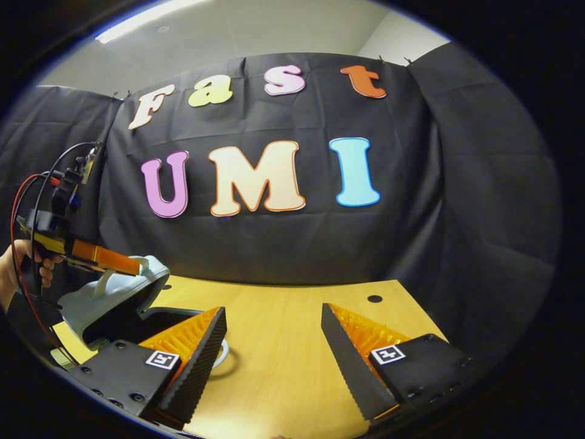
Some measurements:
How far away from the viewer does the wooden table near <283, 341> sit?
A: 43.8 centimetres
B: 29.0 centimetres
A
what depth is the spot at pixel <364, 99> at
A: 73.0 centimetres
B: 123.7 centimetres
A
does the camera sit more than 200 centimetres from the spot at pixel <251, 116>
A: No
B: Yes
A
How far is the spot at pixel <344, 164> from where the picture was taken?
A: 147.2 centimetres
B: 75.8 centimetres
B
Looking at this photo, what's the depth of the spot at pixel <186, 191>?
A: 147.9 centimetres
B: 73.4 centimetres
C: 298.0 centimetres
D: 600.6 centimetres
B
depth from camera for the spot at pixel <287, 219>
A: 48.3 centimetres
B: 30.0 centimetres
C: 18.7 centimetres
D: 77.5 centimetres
D
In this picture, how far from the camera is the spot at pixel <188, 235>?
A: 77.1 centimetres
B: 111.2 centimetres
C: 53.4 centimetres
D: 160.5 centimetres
A
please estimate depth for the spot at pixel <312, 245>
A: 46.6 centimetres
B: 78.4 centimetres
B
